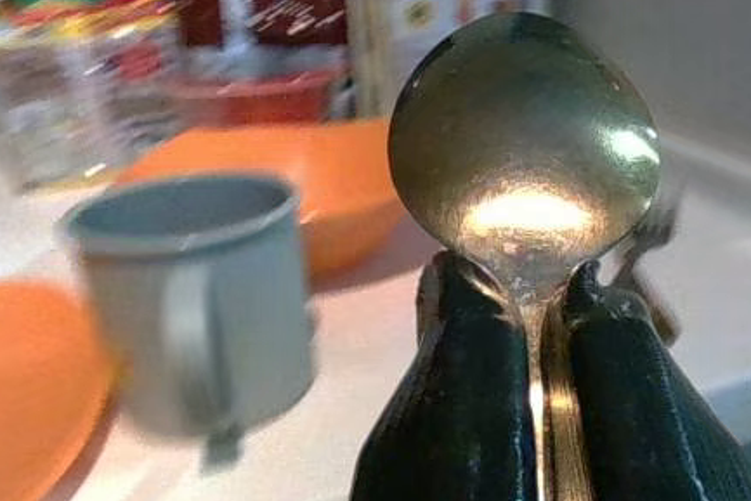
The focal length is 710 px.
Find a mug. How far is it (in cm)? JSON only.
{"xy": [191, 259], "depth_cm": 23.5}
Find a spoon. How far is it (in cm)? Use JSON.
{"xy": [526, 146], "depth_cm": 11.1}
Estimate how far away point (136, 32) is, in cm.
54.7
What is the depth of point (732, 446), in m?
0.068
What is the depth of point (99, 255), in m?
0.227
